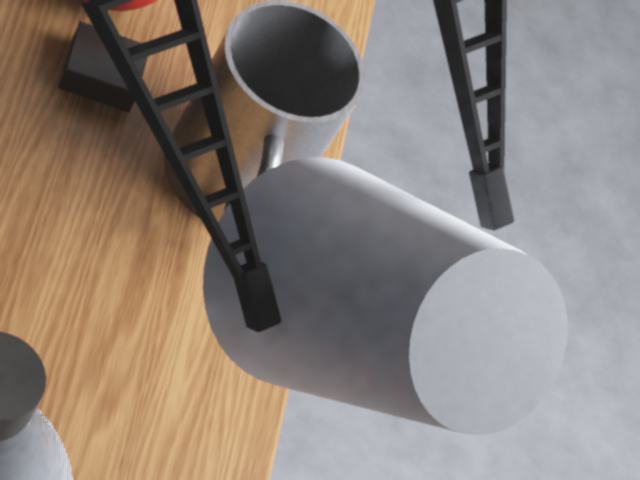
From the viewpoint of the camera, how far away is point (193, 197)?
1.938 feet

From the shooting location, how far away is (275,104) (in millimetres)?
1048

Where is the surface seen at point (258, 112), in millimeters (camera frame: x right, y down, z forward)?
(-30, -63, 947)

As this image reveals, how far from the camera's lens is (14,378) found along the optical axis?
0.58 metres

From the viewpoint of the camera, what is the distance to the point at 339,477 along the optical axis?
1845 mm

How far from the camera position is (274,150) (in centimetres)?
94.9

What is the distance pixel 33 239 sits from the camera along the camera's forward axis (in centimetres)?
98.1

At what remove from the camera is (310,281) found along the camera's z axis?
612mm

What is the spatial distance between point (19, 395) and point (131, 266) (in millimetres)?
416

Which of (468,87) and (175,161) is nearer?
(175,161)

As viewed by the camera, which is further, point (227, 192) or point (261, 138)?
point (261, 138)

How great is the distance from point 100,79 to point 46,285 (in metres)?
0.12

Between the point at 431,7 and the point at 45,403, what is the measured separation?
1351 millimetres

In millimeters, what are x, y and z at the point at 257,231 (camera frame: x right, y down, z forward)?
(-21, -3, 643)

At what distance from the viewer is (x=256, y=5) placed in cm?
97.6

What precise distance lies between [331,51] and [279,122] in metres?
0.07

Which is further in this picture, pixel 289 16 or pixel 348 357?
pixel 289 16
